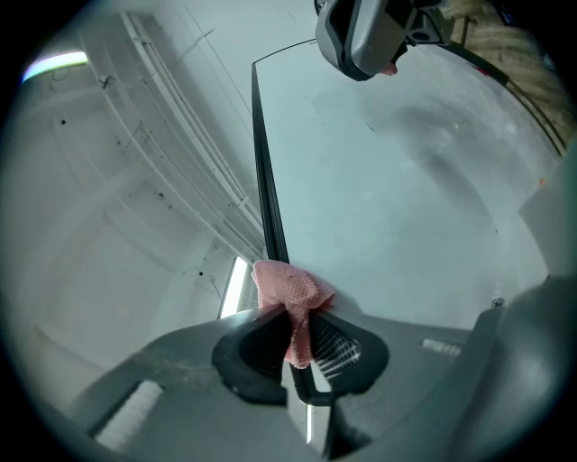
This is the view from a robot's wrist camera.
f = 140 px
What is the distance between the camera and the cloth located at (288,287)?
9.6 cm

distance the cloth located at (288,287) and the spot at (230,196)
196.9 cm

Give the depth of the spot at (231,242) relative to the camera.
252.0 cm

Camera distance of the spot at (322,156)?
13.8 cm

